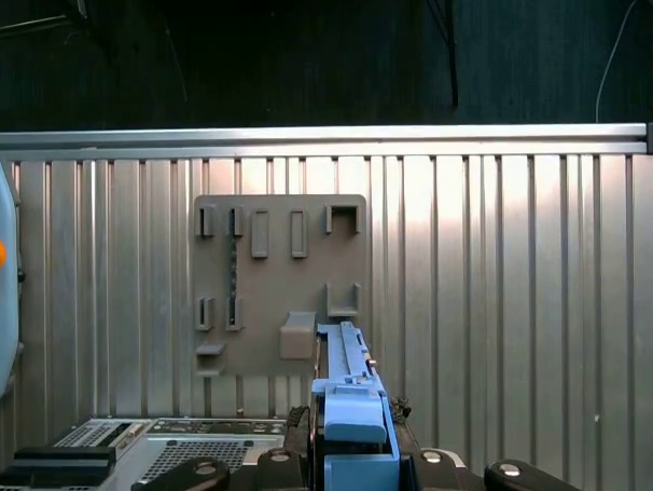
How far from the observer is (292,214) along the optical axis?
50.4 cm

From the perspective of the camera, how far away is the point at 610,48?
1.36 m

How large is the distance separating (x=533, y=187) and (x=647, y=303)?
198 millimetres

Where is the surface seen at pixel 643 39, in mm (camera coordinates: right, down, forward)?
(1015, -658, 1366)

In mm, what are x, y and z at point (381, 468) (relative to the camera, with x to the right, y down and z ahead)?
(15, 61, 115)

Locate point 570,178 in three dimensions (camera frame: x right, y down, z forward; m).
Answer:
(0.298, -0.082, 0.520)

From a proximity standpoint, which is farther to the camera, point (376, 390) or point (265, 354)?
point (265, 354)

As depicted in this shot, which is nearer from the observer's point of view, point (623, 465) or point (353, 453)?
point (353, 453)

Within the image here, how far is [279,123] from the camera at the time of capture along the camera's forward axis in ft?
4.49

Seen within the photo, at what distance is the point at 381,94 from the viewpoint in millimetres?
1364

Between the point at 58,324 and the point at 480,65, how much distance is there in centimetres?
135.9

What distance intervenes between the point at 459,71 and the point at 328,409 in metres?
1.44

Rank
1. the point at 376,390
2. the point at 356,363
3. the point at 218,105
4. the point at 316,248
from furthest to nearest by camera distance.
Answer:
1. the point at 218,105
2. the point at 316,248
3. the point at 356,363
4. the point at 376,390

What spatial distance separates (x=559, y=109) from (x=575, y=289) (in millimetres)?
1067

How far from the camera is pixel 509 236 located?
521mm

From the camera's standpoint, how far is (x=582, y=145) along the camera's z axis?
519 mm

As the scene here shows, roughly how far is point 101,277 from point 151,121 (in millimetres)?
997

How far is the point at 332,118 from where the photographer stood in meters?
1.36

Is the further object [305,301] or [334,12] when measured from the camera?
[334,12]

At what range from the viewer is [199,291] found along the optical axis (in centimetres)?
51.3

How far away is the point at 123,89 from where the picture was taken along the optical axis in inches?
53.84

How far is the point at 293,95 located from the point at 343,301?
40.45 inches

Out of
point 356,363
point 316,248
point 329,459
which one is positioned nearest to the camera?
point 329,459
